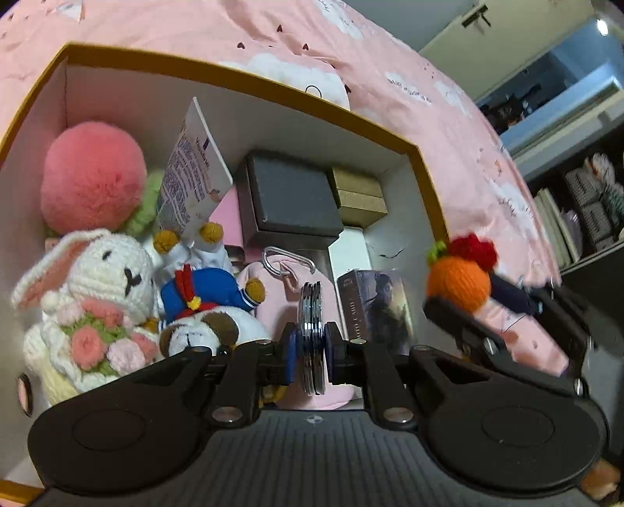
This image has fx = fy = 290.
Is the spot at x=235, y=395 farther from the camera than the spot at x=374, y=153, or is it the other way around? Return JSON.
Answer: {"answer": "spot at x=374, y=153"}
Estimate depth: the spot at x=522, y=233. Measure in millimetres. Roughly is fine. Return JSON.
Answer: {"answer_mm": 514}
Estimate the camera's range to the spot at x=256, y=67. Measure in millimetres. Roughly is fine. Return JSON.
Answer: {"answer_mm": 280}
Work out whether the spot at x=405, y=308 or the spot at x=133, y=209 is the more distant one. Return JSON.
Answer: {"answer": "spot at x=405, y=308"}
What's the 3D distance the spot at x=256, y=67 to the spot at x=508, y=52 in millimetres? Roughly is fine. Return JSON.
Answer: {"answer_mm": 2412}
